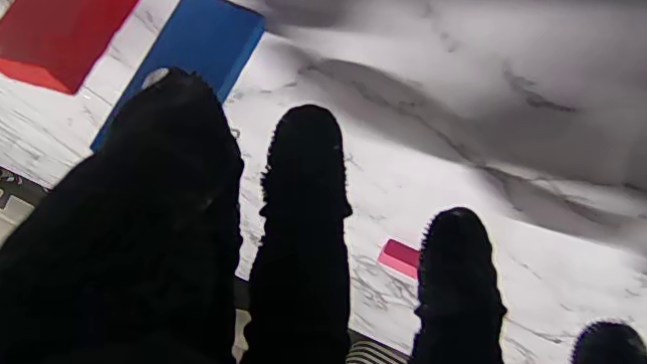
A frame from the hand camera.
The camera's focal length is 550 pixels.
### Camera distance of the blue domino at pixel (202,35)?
117 mm

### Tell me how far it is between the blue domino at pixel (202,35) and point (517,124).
69 mm

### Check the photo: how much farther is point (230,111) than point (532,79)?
78 mm

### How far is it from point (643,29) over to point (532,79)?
22 mm

